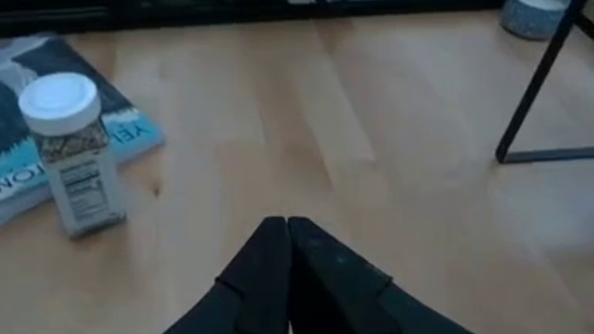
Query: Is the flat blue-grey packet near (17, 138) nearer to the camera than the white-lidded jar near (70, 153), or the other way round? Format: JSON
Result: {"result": "white-lidded jar"}
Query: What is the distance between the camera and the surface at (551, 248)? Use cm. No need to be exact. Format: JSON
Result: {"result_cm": 37}
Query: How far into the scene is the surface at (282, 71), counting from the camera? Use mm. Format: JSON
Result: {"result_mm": 497}
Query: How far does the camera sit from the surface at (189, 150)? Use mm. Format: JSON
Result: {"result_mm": 408}
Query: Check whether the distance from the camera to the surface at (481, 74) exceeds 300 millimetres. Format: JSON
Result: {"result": true}
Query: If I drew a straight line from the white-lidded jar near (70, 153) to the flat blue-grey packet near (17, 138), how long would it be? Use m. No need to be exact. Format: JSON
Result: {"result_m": 0.14}
